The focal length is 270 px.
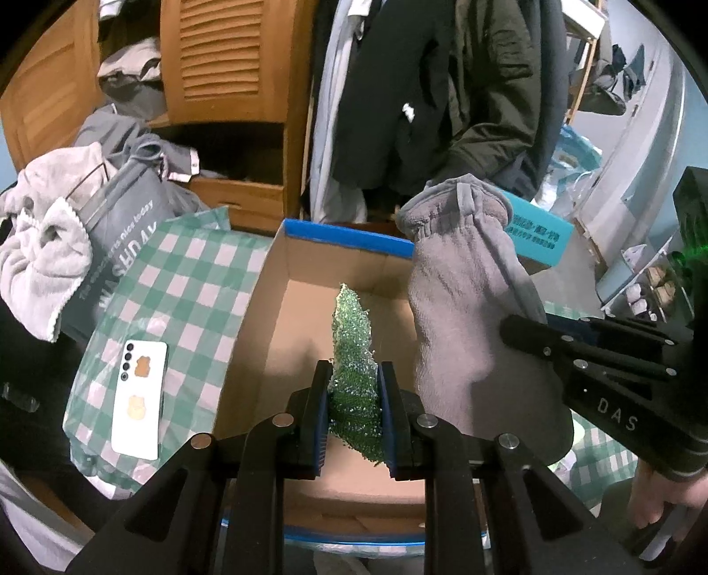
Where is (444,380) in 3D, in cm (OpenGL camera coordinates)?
(5.6, -5.0, -15.4)

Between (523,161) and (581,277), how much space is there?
114.0 centimetres

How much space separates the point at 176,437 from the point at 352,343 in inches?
11.36

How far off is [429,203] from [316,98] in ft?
1.905

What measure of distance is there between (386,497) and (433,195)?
0.301 metres

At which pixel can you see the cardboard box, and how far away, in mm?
(270, 319), 312 mm

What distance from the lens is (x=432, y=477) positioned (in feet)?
0.175

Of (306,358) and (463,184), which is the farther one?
(306,358)

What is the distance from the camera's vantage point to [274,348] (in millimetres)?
324

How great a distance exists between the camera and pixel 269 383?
0.979ft

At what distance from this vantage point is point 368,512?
228 millimetres

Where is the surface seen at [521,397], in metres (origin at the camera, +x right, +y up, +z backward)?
(0.100, -0.059, -0.130)

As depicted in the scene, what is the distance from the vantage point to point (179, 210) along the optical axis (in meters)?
0.658

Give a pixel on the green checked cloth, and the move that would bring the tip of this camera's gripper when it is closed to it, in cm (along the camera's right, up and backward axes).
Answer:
(190, 283), offset (-24.4, 5.6, -22.8)

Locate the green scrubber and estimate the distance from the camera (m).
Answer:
(354, 354), 0.110 m

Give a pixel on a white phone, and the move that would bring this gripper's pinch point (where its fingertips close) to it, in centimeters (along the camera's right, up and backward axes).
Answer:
[138,395], offset (-26.9, -8.8, -11.6)

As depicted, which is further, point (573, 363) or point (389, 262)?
point (389, 262)

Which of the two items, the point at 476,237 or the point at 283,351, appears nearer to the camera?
the point at 476,237

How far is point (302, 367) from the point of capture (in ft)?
1.041

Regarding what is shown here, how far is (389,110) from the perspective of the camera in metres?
0.448

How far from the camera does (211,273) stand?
1.222ft
